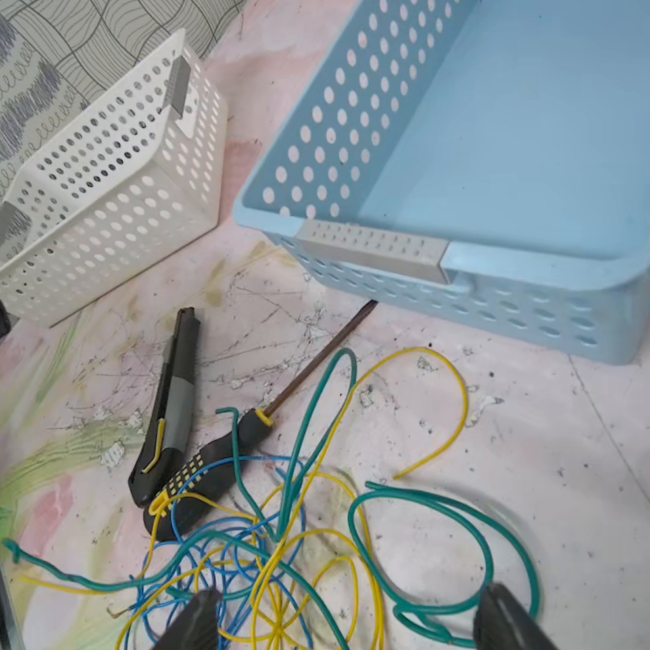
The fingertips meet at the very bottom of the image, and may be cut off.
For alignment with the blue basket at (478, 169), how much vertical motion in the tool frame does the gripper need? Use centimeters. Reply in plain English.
That's 6.4cm up, gripper frame.
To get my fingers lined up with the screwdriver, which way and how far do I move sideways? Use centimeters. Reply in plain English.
Estimate: 8.0cm to the left.
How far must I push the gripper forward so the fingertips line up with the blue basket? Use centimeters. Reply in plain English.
23.9cm or so.
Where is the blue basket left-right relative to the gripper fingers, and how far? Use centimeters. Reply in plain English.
Just about 8.3cm to the right.
